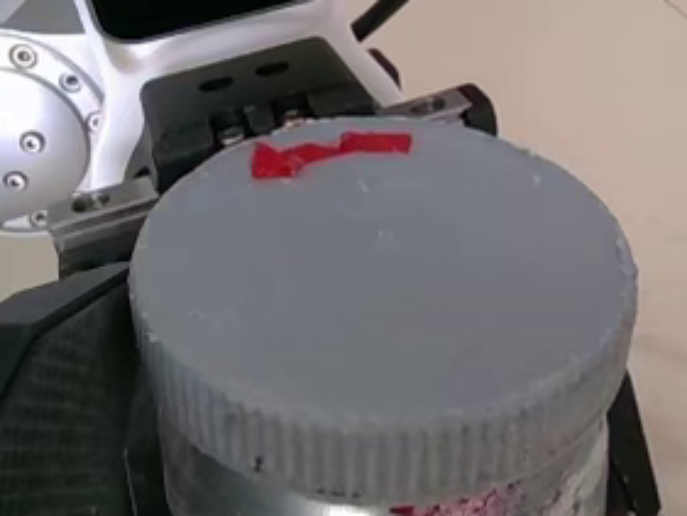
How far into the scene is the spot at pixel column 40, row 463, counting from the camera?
73 millimeters
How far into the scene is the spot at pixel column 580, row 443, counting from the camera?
84 millimeters
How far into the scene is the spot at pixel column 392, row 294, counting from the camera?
84 millimeters
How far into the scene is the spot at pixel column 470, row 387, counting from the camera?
75 millimeters
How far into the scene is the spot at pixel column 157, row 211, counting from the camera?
96 millimeters
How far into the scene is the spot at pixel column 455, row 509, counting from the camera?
80 millimeters
